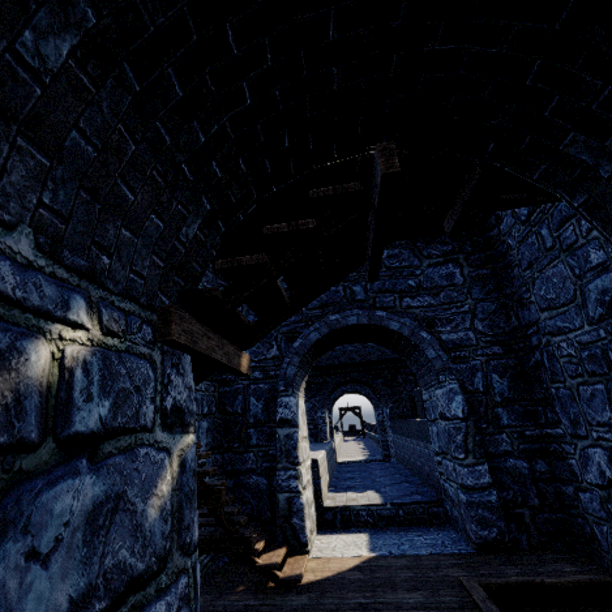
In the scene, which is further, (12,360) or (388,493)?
(388,493)

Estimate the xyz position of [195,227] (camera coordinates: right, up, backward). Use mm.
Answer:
(-723, 509, -2595)

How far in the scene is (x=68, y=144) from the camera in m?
1.47

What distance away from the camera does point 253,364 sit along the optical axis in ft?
28.9

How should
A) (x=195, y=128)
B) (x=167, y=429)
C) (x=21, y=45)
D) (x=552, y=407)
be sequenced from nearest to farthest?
1. (x=21, y=45)
2. (x=195, y=128)
3. (x=167, y=429)
4. (x=552, y=407)

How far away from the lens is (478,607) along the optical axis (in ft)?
18.0

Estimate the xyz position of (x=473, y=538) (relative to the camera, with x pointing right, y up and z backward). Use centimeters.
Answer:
(275, -389, -765)

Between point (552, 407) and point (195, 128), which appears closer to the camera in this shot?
point (195, 128)

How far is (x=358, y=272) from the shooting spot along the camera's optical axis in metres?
9.14

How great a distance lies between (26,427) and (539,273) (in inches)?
303

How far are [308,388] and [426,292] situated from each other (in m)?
12.3

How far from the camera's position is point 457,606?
220 inches

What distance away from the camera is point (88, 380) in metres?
1.61

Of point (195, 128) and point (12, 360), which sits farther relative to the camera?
point (195, 128)

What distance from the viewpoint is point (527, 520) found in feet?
25.4

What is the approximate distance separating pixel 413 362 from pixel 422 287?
6.25ft

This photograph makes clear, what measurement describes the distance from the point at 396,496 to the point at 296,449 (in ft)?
13.0

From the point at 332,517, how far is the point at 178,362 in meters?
8.57

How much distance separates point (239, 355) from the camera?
11.6ft

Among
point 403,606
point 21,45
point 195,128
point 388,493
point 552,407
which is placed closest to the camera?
point 21,45

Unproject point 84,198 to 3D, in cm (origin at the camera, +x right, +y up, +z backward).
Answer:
(-92, 45, -162)

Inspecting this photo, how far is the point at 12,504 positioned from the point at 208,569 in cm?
701

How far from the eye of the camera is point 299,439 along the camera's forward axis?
8.47 m
